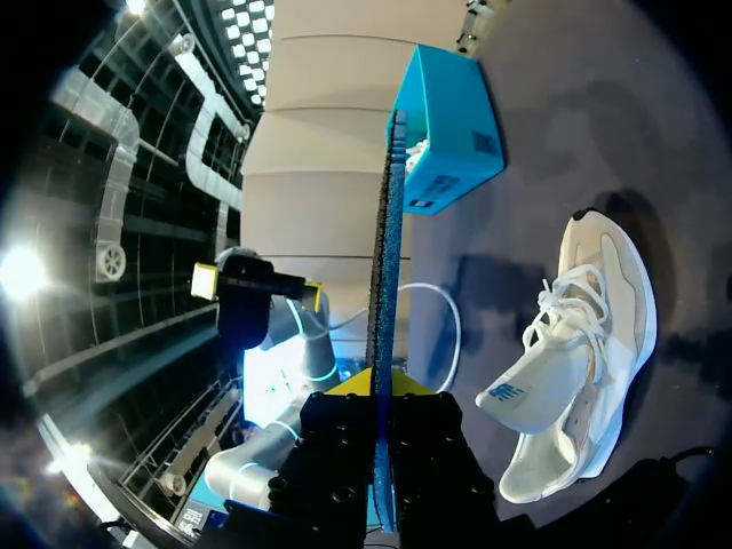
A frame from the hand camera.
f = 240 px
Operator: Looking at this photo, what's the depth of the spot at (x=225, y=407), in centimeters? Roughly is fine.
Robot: 516 centimeters.
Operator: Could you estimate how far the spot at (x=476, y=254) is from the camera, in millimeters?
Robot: Somewhere near 454 millimeters.
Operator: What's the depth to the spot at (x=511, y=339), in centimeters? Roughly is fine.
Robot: Its depth is about 34 centimeters.
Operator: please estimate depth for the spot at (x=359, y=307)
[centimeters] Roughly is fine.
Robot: Roughly 200 centimeters.
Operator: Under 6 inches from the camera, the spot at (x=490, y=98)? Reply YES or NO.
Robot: NO
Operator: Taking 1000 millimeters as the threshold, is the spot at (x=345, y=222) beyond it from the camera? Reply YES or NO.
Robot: YES
